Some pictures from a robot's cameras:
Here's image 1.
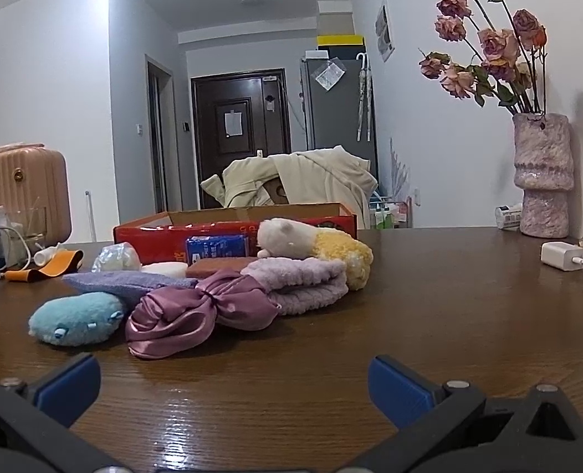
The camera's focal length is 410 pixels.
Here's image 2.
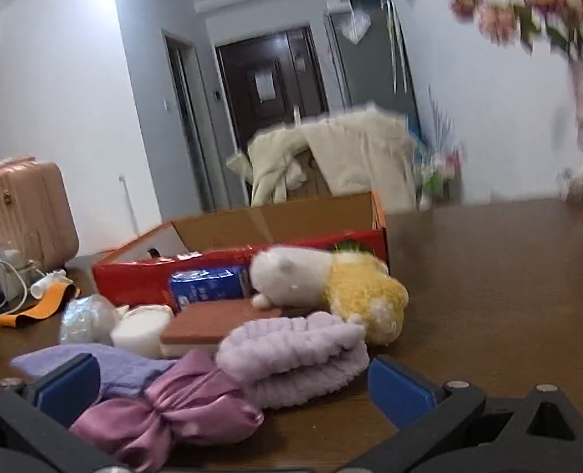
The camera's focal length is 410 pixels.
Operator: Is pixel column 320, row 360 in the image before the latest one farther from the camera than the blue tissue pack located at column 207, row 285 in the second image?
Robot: No.
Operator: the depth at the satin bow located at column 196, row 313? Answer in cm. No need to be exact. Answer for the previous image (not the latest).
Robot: Around 30 centimetres.
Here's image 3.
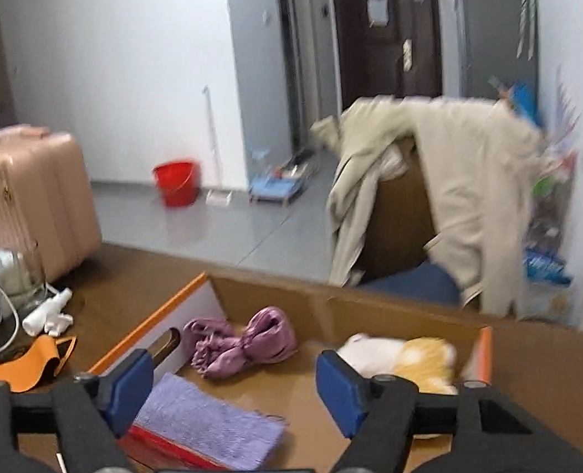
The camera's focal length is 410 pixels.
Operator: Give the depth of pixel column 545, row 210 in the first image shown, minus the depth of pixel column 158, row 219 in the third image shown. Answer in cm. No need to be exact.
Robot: -212 centimetres.
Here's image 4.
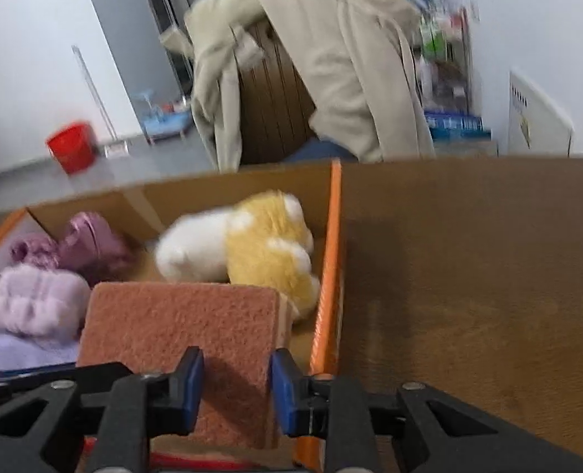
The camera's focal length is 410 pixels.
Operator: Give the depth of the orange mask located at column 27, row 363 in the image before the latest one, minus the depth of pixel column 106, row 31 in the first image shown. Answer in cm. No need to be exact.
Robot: -225 centimetres.
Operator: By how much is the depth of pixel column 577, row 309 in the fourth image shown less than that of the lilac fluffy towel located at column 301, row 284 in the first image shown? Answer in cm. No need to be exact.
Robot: 14 centimetres.
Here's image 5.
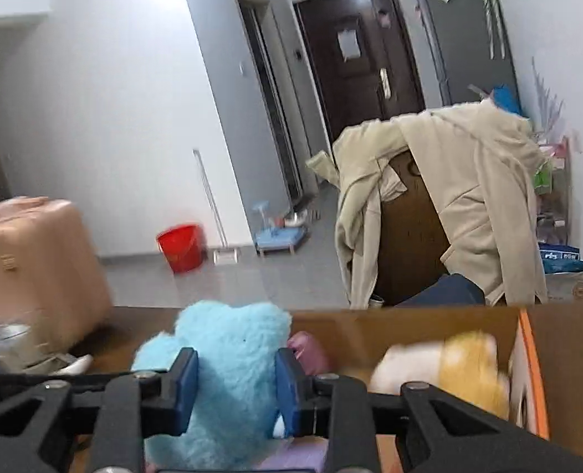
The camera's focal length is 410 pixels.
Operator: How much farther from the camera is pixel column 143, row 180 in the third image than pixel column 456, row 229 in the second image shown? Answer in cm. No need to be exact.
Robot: 273 centimetres.
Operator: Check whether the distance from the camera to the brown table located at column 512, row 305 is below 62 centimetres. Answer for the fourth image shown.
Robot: Yes.
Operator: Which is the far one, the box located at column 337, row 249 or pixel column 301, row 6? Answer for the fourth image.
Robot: Pixel column 301, row 6.
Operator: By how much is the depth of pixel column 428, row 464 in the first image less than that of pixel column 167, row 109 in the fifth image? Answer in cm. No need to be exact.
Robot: 269 centimetres.
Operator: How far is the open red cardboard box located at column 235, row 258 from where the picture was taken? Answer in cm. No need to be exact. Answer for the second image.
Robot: Around 41 centimetres.
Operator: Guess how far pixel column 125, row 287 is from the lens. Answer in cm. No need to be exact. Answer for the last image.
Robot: Around 294 centimetres.
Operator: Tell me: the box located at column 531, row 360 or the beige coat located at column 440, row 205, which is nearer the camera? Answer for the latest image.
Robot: The box.
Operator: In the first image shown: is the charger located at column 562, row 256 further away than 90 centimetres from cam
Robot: No.
